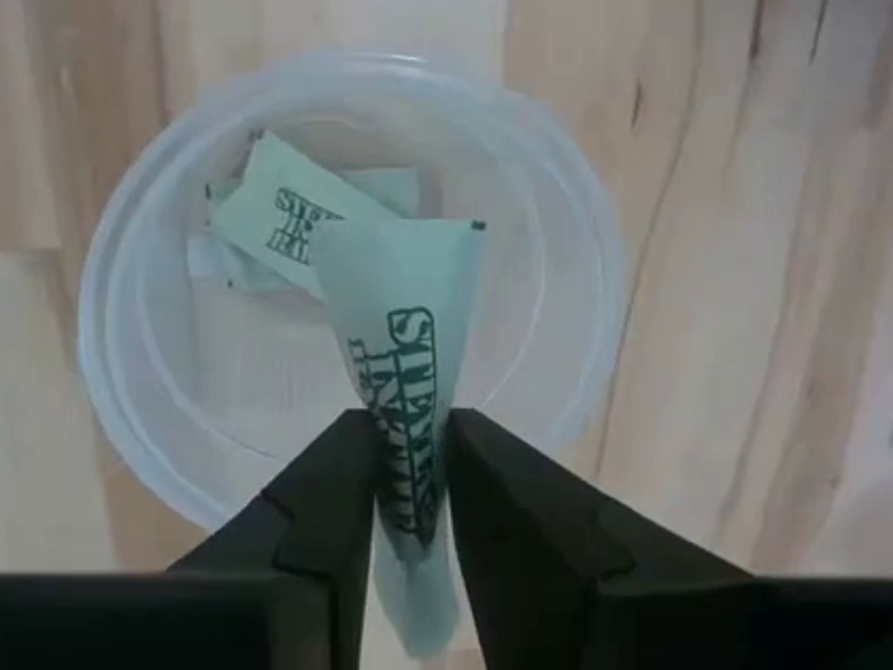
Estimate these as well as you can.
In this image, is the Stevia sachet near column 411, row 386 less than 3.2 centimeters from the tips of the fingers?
Yes

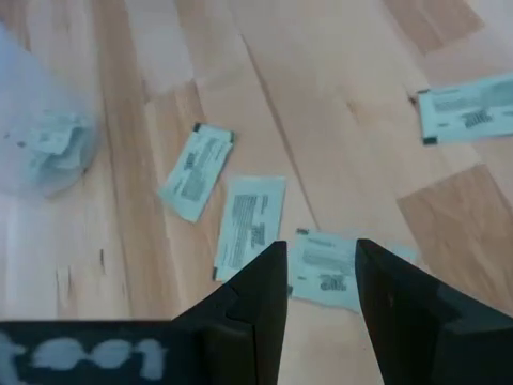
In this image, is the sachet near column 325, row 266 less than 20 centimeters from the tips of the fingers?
Yes

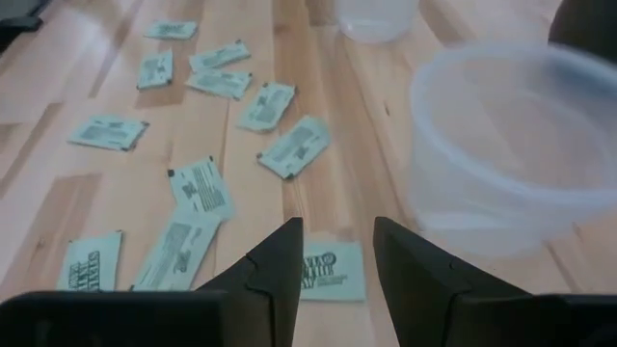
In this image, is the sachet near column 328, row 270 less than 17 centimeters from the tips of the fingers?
Yes

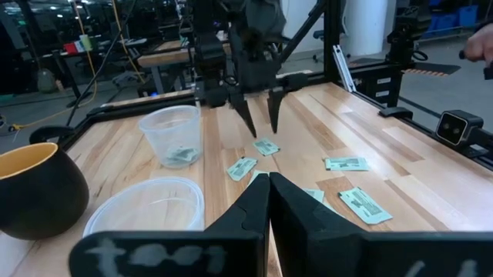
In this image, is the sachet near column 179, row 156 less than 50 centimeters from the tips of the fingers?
Yes

